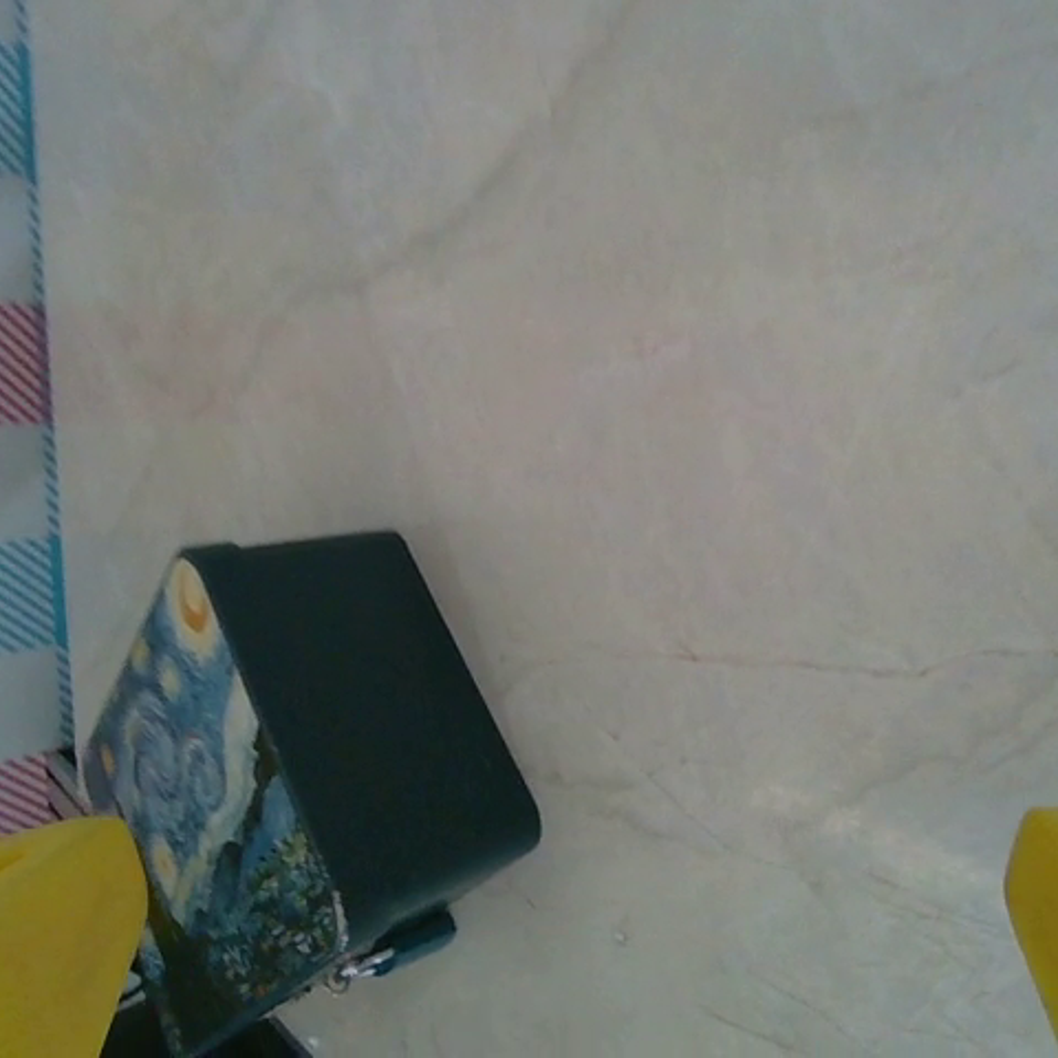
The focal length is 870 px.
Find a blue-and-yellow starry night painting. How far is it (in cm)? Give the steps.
Position in the image: (179, 759)
Edge pixels: (124, 668), (269, 1004)
Size in pixels = √((269 - 124)² + (1004 - 668)²) = 366 px
Actual size ≈ 12.7 cm
Depth = focal length × actual size / size in pixels = 870 × 12.7 / 366 = 30.2 cm
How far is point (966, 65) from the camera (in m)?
0.164
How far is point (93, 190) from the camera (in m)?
0.487
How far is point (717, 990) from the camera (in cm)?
23.2
